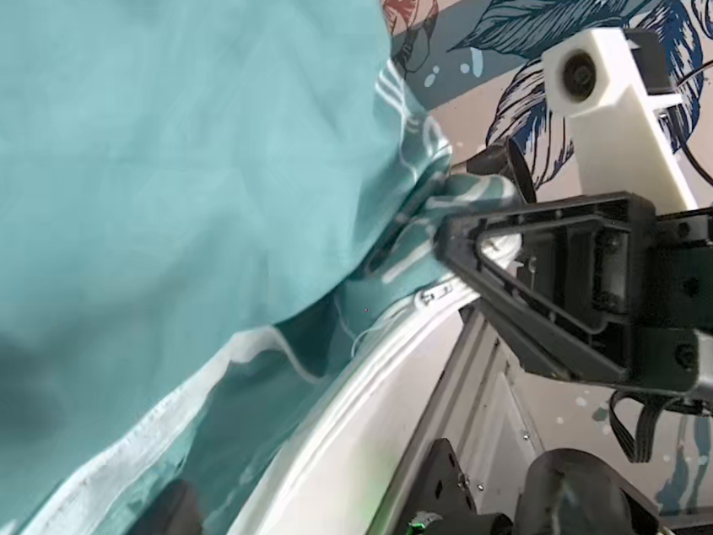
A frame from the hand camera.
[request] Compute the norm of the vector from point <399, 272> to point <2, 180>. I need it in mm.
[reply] Somewhere around 129 mm.
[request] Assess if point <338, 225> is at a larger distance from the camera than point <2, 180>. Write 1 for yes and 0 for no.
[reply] 1
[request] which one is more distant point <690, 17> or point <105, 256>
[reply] The farther one is point <690, 17>.
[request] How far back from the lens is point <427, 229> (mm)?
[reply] The depth is 203 mm.
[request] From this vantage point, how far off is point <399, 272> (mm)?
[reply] It's 195 mm away.
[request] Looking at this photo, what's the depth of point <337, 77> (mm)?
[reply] The depth is 173 mm.
